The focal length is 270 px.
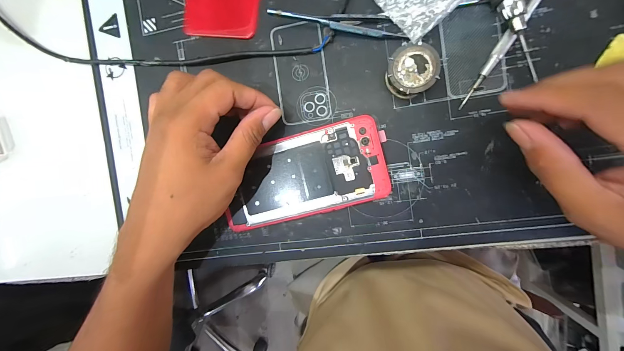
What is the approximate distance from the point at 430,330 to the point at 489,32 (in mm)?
271

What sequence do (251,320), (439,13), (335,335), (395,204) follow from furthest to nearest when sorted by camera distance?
(251,320), (335,335), (395,204), (439,13)

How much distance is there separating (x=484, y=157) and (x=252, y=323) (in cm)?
110.5

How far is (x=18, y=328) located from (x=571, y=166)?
902 mm

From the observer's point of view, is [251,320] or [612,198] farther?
[251,320]

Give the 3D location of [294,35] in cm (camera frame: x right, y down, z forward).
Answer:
(-1.6, -12.8, 24.6)

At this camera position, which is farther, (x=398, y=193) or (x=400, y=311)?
(x=400, y=311)

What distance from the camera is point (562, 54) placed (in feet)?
0.701

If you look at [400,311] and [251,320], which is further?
[251,320]

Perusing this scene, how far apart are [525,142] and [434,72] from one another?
0.268 feet

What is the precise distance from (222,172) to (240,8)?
163mm

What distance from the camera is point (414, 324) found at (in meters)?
0.269

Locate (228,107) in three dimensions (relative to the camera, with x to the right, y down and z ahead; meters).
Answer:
(-0.063, -0.051, 0.201)

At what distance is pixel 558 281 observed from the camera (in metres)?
0.867

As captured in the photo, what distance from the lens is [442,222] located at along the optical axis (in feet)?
0.768

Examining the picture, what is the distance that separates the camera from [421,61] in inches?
8.24

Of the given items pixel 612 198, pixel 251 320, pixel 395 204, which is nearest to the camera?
pixel 612 198

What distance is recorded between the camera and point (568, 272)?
2.731 ft

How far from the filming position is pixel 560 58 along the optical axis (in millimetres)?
214

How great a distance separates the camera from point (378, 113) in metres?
0.238

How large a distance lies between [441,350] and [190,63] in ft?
1.147

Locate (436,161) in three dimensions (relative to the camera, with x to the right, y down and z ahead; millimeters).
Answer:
(108, -12, 233)

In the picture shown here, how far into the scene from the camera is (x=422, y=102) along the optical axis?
0.232m
